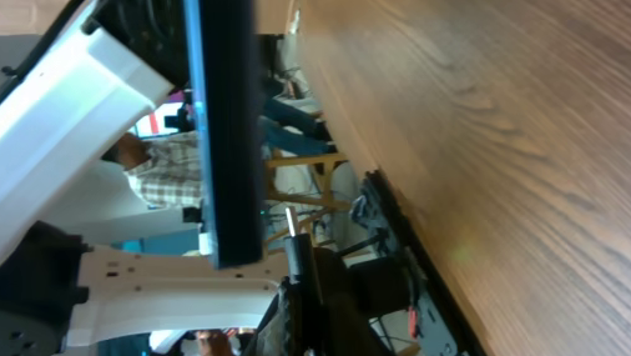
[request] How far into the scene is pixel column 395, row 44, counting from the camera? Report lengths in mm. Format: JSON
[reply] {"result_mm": 480}
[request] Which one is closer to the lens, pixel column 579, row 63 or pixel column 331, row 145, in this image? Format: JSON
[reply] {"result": "pixel column 579, row 63"}
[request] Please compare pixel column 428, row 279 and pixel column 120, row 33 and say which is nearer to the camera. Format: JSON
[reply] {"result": "pixel column 120, row 33"}
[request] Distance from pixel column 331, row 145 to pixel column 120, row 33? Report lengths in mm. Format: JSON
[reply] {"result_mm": 2008}
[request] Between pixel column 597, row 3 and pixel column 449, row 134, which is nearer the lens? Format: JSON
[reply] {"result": "pixel column 597, row 3"}
